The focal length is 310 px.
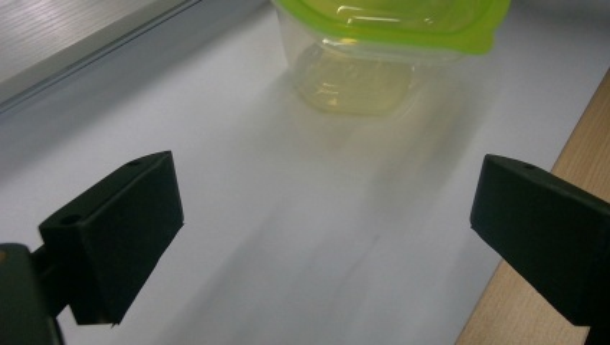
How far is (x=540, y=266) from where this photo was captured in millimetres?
73

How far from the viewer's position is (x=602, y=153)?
0.161 meters

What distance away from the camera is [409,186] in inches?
5.84

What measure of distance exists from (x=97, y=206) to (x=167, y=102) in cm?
12.7

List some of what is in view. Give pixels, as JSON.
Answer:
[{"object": "container", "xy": [389, 49]}]

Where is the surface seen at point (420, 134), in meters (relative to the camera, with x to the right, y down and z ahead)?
(0.061, -0.020, 0.165)

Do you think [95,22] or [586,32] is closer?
[95,22]

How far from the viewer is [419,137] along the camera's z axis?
0.164 metres

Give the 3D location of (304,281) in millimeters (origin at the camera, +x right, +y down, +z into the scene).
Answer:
(0, 43, 125)

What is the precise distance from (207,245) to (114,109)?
99mm

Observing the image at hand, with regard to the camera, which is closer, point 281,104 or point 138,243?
point 138,243

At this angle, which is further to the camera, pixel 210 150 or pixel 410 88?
pixel 410 88

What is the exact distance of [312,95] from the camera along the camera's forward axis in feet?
0.583

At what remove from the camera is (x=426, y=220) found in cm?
13.9

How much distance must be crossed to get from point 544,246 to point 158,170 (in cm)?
9.5

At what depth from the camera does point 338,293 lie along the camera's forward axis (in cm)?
12.3

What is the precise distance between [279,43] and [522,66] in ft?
0.504

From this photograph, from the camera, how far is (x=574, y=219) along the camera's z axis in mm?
66
